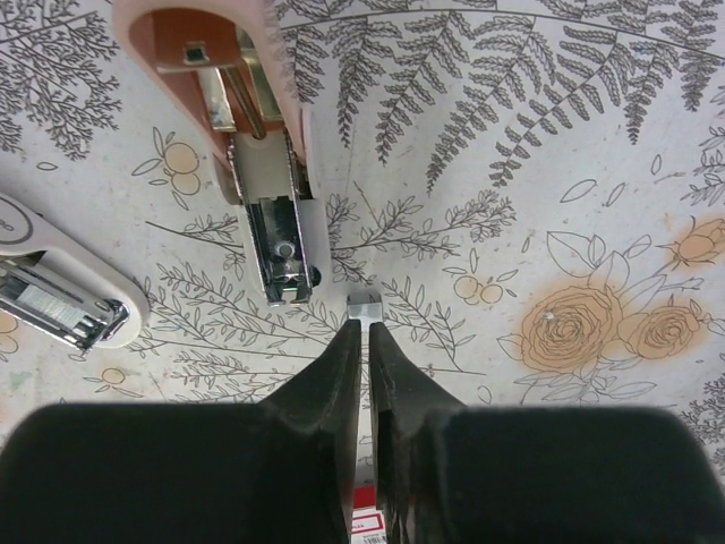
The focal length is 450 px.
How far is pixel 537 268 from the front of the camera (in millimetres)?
161

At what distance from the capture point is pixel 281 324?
0.166 metres

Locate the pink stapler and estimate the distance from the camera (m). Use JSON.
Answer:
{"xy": [244, 125], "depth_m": 0.107}

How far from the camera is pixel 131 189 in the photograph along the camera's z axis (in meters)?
0.139

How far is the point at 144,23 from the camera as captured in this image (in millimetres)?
63

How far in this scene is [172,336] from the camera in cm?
16.5

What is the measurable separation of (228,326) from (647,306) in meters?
0.162

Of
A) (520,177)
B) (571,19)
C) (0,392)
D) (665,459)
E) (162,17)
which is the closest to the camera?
(665,459)

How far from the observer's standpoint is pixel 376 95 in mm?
131

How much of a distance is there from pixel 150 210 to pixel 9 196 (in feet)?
0.140

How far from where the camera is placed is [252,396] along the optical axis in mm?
181

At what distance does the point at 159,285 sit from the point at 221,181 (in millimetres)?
59

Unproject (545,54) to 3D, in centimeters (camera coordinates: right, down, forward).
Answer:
(5.2, -6.5, 12.8)

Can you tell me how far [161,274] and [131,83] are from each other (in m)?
0.062

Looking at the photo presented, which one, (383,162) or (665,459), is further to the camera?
(383,162)

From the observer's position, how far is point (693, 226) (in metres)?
0.156

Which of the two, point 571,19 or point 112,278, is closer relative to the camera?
point 571,19

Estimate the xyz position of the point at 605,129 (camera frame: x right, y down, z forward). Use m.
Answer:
(0.076, -0.047, 0.139)
